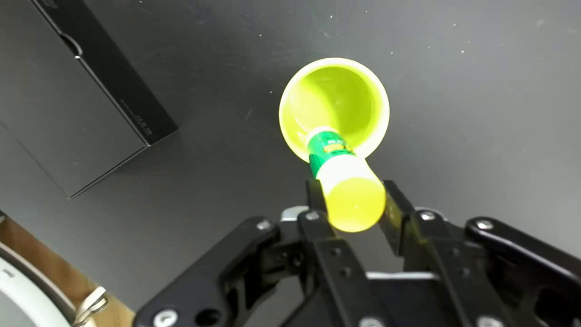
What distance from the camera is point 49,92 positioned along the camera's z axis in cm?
28.1

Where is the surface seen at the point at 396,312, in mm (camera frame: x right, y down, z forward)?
(26, 37, 83)

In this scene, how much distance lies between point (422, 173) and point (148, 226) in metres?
0.333

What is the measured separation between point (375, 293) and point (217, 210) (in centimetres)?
34.2

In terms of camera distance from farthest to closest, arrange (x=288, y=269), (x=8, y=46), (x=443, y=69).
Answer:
(x=443, y=69) > (x=8, y=46) > (x=288, y=269)

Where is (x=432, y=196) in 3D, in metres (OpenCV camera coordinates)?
(0.163, 0.036, 0.387)

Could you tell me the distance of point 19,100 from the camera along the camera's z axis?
28.4 cm

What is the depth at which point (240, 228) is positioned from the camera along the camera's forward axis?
0.118 m

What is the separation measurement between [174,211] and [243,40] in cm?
21.5

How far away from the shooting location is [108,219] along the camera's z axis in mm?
410

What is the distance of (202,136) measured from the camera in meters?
0.372

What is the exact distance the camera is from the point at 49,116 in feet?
0.944

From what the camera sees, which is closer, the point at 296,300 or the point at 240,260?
the point at 240,260

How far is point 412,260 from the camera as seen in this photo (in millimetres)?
127

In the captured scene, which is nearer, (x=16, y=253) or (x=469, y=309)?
(x=469, y=309)

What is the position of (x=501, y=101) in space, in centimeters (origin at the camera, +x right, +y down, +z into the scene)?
(22.0, -6.8, 35.1)

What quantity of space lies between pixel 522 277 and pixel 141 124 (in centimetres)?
29.6

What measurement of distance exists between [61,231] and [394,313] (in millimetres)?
461

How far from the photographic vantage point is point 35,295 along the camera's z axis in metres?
0.834

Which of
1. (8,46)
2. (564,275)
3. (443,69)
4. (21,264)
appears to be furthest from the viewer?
(21,264)

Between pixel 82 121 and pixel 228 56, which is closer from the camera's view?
pixel 82 121

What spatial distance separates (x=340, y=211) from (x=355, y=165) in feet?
0.086

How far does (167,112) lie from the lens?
0.365 meters
